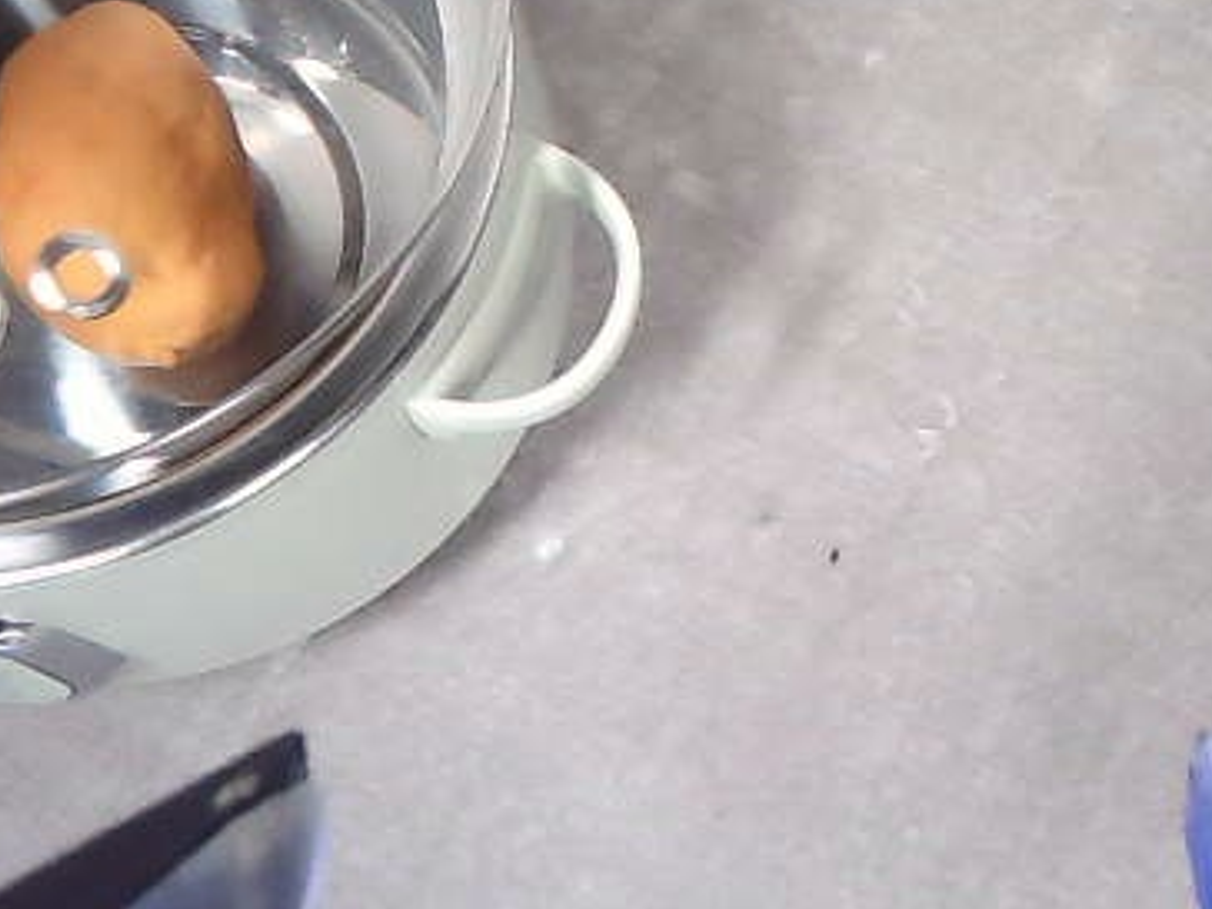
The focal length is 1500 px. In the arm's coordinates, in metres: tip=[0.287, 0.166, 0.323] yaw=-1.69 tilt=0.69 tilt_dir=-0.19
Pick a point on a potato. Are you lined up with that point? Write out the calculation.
Potato: at (121, 184)
Going straight down, the gripper lands at: (676, 903)
Gap right in the picture ≈ -0.140 m
Gap up in the picture ≈ 0.159 m
Picture right, in the arm's axes = (cos(yaw), sin(yaw)) = (cos(-1.69), sin(-1.69)) = (-0.119, -0.993)
Picture up, in the arm's axes = (-sin(yaw), cos(yaw)) = (0.993, -0.119)
Move = gap right · picture right + gap up · picture up = -0.140 · (-0.119, -0.993) + 0.159 · (0.993, -0.119) = (0.175, 0.120) m
New position = tip + move = (0.287, 0.166) + (0.175, 0.120) = (0.462, 0.286) m
Distance to move = √(0.175² + 0.120²) = 0.212 m
Lined up (within 0.02 m)? 0.212 ≥ 0.02, so no
